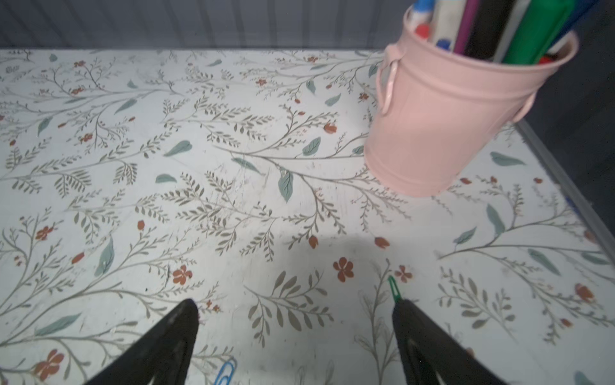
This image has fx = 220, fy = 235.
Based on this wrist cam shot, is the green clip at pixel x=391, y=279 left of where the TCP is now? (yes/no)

No.

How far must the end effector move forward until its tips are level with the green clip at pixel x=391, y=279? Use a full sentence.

Looking down the gripper's axis, the fingertips are behind the green clip at pixel x=391, y=279 by 57 millimetres.

